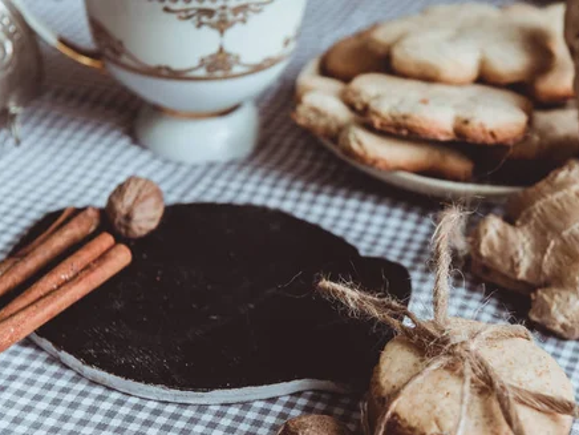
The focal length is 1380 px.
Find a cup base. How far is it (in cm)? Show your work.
Pixel: (198, 135)
Endpoints: (136, 133), (256, 135)
Apparent span = sqrt((256 - 136)**2 + (135 - 133)**2) = 120 px
Physical span ~ 5.3 cm
Distance from the camera = focal length * physical span / apparent span = 1380 * 5.3 / 120 = 61.0 cm
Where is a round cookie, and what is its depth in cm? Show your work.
Pixel: (484, 411)
Endpoints: (369, 393), (571, 419)
Apparent span = sqrt((571 - 369)**2 + (419 - 393)**2) = 204 px
Physical span ~ 6.3 cm
Distance from the camera = focal length * physical span / apparent span = 1380 * 6.3 / 204 = 42.6 cm
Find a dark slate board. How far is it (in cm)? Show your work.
Pixel: (226, 310)
Endpoints: (37, 331), (409, 294)
Apparent span = sqrt((409 - 37)**2 + (331 - 294)**2) = 374 px
Physical span ~ 13.5 cm
Distance from the camera = focal length * physical span / apparent span = 1380 * 13.5 / 374 = 49.8 cm
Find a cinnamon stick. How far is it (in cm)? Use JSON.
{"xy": [51, 281], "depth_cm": 50.0}
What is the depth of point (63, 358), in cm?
48.3
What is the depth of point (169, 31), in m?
0.547
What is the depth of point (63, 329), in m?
0.488
